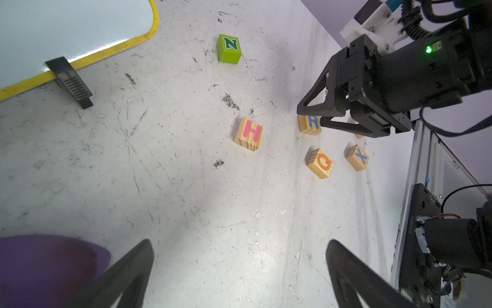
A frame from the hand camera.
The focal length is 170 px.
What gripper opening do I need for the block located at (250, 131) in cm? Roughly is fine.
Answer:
3 centimetres
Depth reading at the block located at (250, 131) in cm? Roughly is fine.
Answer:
22 centimetres
